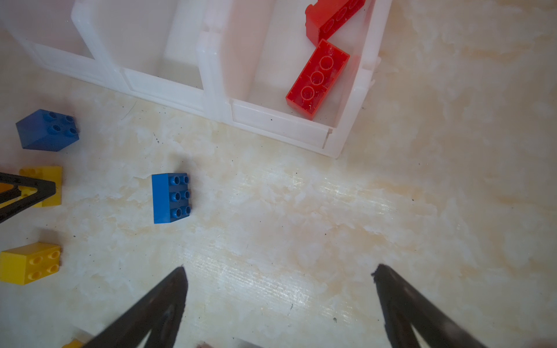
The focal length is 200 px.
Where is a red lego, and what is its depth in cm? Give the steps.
Pixel: (327, 62)
Edges: (302, 70), (330, 88)
Span in the image = sqrt((330 - 302)**2 + (88 - 70)**2) = 33 px
True span ~ 3.2 cm
Distance = focal length * true span / span in the image = 200 * 3.2 / 33 = 19.4 cm
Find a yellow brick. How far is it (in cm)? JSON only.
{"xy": [55, 173], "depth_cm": 25.4}
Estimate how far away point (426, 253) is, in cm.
19.1
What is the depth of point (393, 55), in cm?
20.2
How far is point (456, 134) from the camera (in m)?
0.191
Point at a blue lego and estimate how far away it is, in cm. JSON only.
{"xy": [53, 128], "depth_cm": 22.9}
